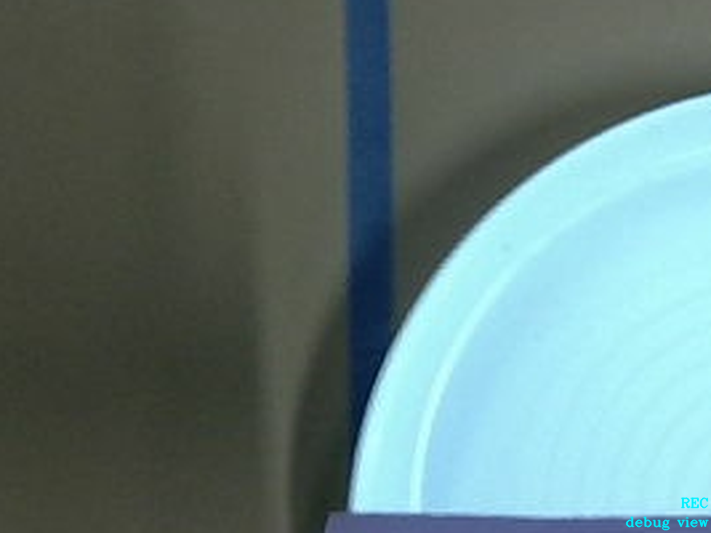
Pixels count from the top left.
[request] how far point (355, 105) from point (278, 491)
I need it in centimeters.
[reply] around 8.5 cm
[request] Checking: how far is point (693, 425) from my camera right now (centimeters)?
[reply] around 26.1 cm
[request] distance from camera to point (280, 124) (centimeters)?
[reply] around 26.5 cm
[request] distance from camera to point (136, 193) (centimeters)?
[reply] around 26.8 cm
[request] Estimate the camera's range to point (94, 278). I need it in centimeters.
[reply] around 26.9 cm
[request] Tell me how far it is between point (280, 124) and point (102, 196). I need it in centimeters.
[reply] around 4.1 cm
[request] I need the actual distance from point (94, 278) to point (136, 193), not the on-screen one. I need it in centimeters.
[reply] around 2.0 cm
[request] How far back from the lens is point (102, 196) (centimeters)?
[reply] around 26.8 cm
